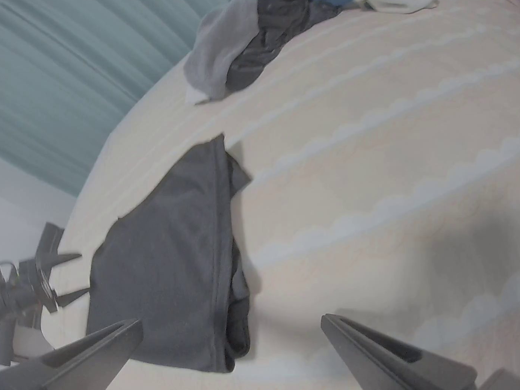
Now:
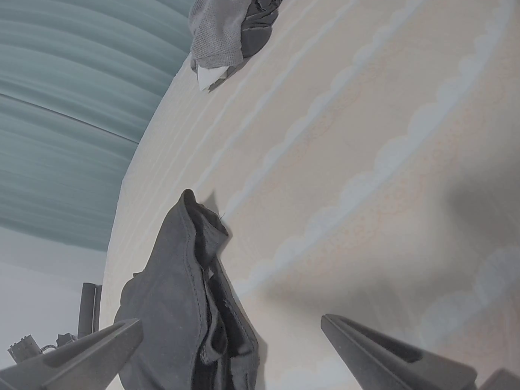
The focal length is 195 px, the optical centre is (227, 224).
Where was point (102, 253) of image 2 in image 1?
[72, 198]
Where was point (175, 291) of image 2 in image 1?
[111, 275]
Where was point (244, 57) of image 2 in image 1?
[228, 91]
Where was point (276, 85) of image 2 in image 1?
[225, 145]
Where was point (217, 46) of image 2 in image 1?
[203, 75]
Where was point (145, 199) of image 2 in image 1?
[118, 175]
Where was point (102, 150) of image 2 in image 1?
[99, 98]
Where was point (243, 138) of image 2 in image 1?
hidden
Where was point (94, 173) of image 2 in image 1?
[85, 118]
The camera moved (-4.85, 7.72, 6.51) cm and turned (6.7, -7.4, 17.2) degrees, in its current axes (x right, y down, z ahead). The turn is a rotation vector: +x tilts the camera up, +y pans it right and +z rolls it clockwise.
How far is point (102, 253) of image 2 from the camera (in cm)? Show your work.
In image 1: (72, 198)
Lens distortion: too large to triangulate
Depth by eye ≈ 228.1 cm
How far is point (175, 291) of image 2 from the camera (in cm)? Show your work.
In image 1: (111, 275)
Lens distortion: too large to triangulate
Depth by eye ≈ 19.6 cm
